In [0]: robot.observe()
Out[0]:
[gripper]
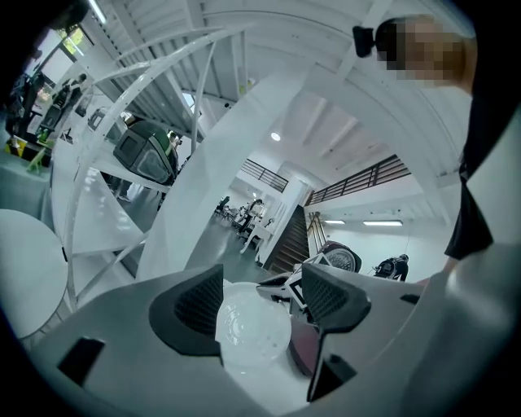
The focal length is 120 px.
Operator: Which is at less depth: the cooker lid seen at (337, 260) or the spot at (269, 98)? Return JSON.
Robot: {"answer": "cooker lid seen at (337, 260)"}
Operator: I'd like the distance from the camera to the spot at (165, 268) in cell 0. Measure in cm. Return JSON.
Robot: {"answer_cm": 54.6}
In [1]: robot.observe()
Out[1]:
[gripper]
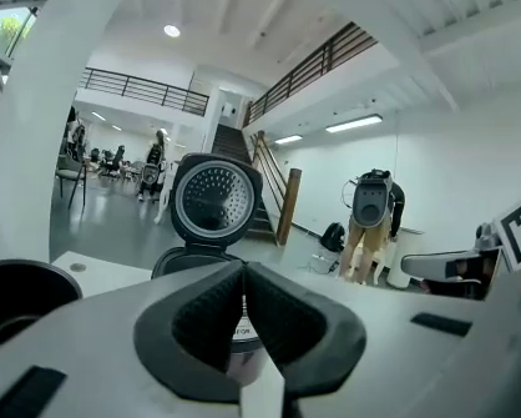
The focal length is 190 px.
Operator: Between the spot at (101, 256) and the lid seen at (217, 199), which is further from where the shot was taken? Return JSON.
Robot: {"answer": "spot at (101, 256)"}
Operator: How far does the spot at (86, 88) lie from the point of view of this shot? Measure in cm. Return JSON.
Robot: {"answer_cm": 363.9}
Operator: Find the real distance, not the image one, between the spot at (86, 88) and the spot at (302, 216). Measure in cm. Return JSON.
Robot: {"answer_cm": 751.0}
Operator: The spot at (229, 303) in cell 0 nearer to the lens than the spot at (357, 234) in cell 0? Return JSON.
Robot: {"answer": true}
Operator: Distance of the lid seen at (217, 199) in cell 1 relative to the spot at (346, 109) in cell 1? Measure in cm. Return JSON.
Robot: {"answer_cm": 340.2}
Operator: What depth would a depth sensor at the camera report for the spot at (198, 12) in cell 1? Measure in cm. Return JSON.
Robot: {"answer_cm": 329.7}
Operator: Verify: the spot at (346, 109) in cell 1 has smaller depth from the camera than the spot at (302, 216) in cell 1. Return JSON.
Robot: {"answer": true}
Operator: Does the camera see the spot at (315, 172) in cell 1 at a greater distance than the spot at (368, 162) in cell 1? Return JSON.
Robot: {"answer": true}
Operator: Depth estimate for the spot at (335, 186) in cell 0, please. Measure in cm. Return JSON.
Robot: {"answer_cm": 459.4}
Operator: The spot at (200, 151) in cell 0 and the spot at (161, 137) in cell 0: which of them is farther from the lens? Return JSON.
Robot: {"answer": "spot at (200, 151) in cell 0"}
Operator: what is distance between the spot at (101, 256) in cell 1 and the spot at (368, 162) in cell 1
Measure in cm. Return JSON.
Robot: {"answer_cm": 402.8}
